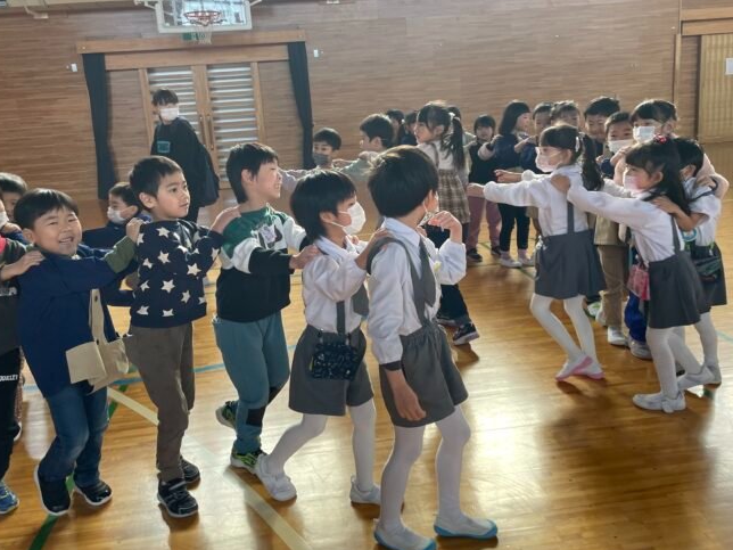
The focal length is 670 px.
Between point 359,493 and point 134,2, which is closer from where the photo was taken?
point 359,493

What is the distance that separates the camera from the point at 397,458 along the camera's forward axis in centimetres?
215

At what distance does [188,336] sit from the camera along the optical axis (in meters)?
2.49

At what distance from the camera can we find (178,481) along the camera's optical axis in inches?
99.3

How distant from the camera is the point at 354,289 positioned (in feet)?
6.76

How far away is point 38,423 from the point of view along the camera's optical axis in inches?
133

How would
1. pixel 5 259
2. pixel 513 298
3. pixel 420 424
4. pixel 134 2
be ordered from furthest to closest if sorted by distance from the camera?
pixel 134 2 > pixel 513 298 > pixel 5 259 > pixel 420 424

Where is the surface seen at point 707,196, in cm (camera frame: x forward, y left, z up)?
(306, -155, 36)

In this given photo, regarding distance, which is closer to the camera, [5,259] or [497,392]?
[5,259]

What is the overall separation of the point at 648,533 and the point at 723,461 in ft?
2.05

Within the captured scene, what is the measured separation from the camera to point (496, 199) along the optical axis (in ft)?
10.6

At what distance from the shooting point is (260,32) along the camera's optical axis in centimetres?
1072

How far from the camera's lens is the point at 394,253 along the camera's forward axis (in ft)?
6.40

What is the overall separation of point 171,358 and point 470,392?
1668mm

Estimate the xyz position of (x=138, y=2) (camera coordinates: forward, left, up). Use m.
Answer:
(9.57, 3.35, 3.99)

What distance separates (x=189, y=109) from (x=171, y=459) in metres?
9.36

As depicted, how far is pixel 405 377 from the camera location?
80.8 inches

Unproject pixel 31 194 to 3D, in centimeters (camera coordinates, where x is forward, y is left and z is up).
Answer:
(223, 114, 28)

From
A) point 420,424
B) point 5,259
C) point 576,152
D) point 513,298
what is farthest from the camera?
point 513,298

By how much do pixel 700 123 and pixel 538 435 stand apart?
1144 cm

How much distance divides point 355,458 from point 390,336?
2.40 feet

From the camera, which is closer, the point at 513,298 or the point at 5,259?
the point at 5,259

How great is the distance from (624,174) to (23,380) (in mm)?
3334
